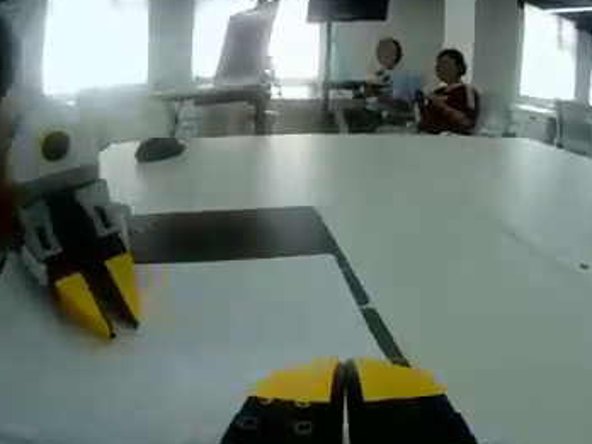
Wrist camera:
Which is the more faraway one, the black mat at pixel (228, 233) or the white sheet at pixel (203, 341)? the black mat
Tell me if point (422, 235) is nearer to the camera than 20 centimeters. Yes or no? no
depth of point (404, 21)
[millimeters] 4085 millimeters
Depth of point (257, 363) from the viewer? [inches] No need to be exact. 7 inches
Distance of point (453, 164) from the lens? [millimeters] 586 millimeters
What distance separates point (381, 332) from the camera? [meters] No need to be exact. 0.20 meters
